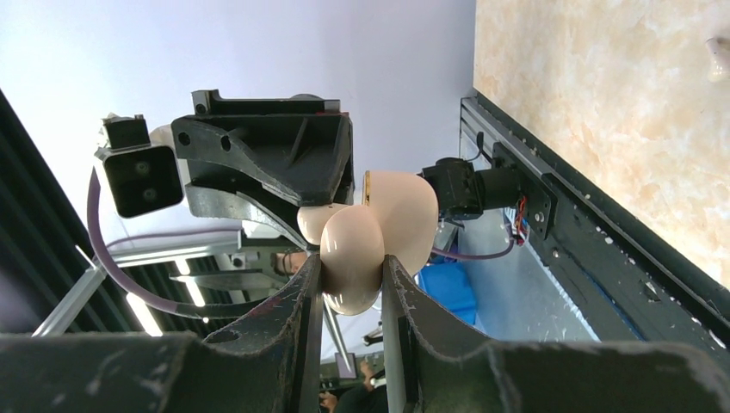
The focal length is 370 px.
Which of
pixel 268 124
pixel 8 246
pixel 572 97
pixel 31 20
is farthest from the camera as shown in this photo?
pixel 8 246

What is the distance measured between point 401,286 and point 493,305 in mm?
741

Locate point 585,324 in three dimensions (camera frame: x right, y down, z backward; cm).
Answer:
(26.3, 13.8, -43.9)

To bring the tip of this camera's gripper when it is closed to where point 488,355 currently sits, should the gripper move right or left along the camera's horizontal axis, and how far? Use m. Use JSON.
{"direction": "right", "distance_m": 0.016}

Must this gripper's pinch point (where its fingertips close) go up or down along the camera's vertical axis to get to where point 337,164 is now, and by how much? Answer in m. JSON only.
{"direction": "up", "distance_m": 0.041}

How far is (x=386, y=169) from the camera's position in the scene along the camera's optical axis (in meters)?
0.885

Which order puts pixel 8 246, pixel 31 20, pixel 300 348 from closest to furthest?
pixel 300 348, pixel 31 20, pixel 8 246

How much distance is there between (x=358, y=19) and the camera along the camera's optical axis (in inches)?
27.93

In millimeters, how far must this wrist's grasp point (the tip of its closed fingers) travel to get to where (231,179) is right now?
116

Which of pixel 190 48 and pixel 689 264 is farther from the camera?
pixel 190 48

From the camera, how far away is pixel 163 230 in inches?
36.79

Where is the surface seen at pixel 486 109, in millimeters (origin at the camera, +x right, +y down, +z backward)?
(236, -193, -720)

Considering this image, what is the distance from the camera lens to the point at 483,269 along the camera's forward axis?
32.20 inches

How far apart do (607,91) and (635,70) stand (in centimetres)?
3.9

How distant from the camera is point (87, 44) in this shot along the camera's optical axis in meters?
0.695

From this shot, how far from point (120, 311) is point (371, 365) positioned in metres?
2.246

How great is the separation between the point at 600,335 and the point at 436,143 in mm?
547

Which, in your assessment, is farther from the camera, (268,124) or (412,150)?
(412,150)

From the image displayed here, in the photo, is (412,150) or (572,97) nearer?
(572,97)

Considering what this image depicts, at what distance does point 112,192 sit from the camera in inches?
8.84

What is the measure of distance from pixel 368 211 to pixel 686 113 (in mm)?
287

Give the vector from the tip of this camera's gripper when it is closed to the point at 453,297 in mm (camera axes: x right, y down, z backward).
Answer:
(217, 193, -752)

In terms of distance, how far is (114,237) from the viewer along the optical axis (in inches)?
36.84

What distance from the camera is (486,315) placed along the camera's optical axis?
83.2 cm

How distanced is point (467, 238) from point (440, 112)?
0.313 meters

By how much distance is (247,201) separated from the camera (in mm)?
201

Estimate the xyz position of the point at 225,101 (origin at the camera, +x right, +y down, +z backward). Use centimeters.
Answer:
(-8.5, -6.5, -22.4)
